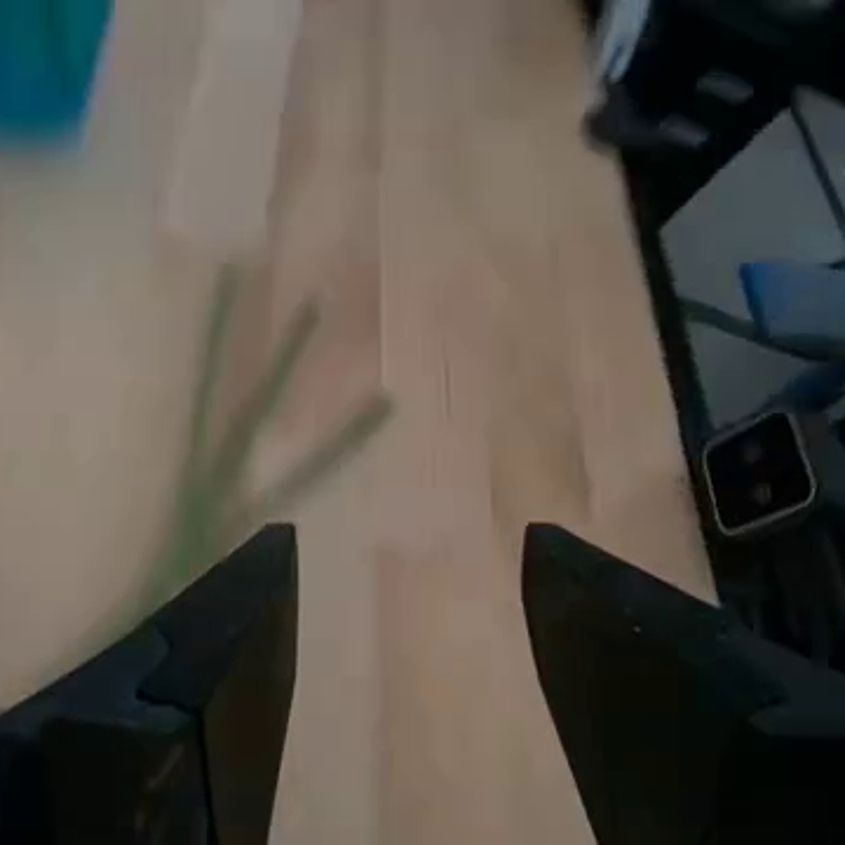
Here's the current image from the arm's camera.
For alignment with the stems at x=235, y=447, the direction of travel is left.
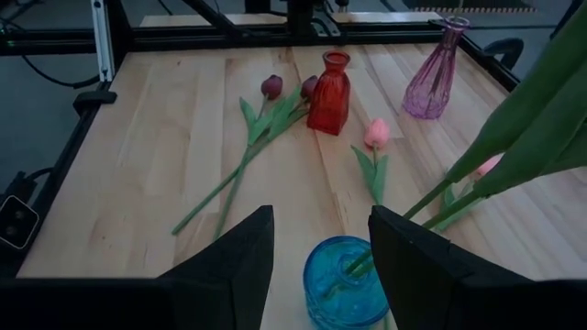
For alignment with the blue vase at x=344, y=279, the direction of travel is right.
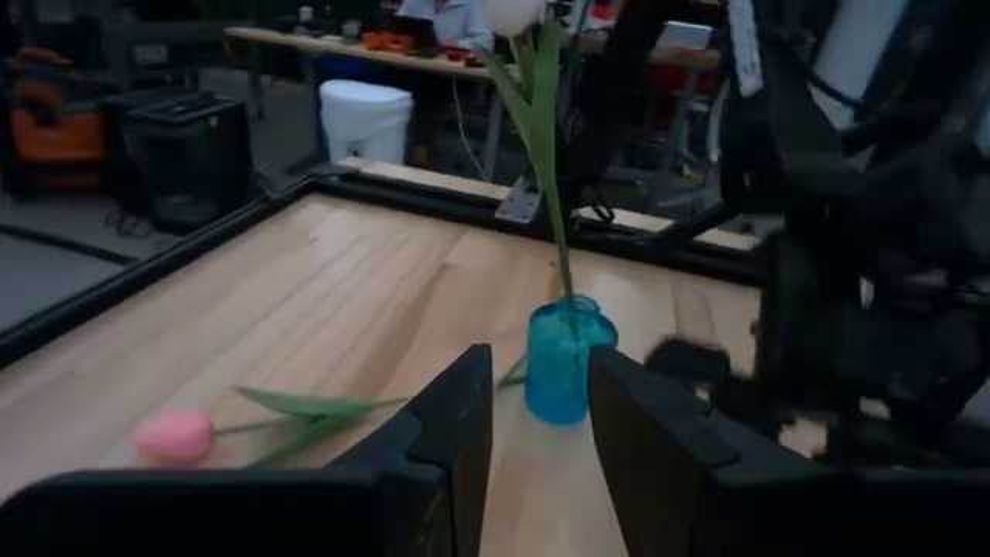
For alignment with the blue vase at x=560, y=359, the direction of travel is right.
